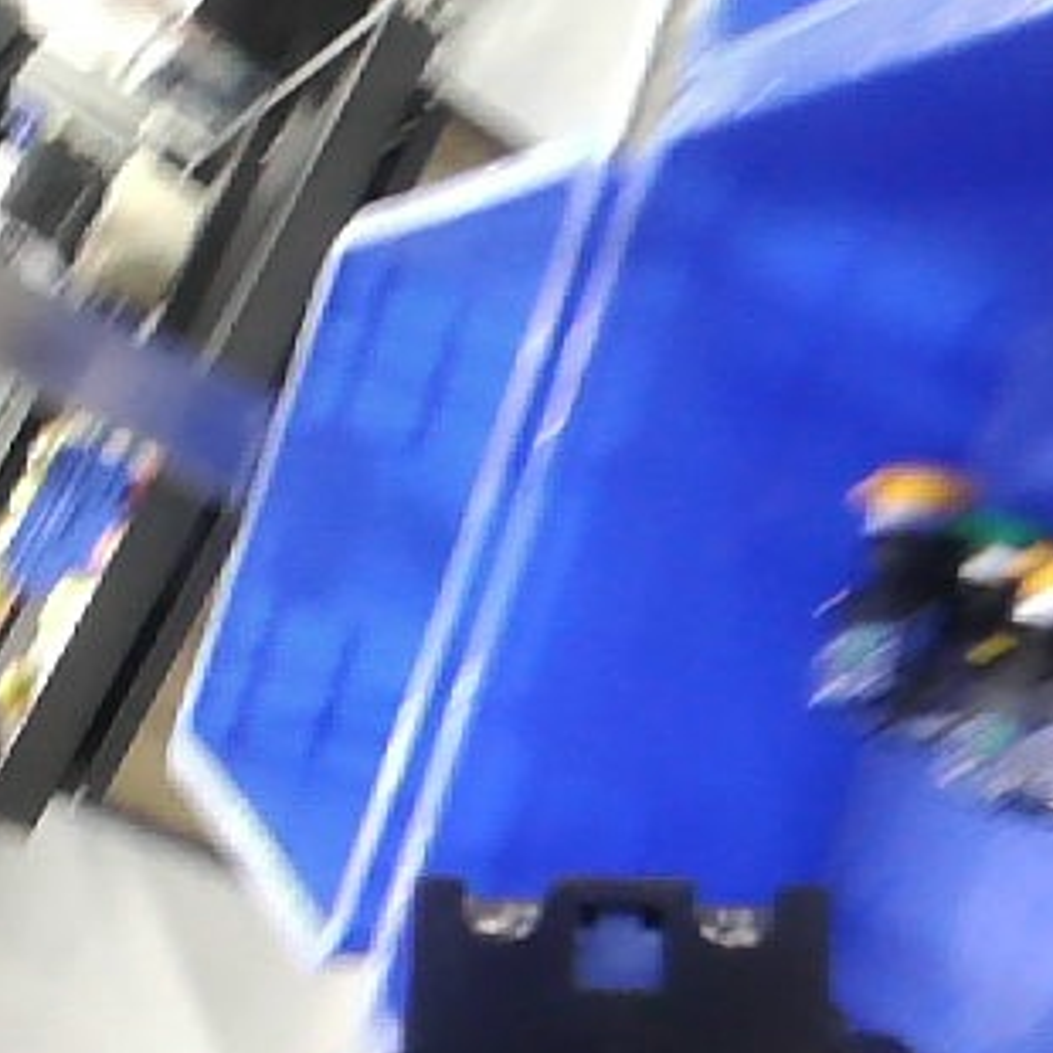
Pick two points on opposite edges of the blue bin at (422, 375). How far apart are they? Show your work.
Physical size ≈ 33.5 cm
Edge pixels: (258, 885), (483, 176)
Size in the image = √((483 - 258)² + (885 - 176)²) = 744 px
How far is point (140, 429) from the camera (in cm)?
101.0
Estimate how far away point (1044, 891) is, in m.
0.524
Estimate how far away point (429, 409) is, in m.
1.009
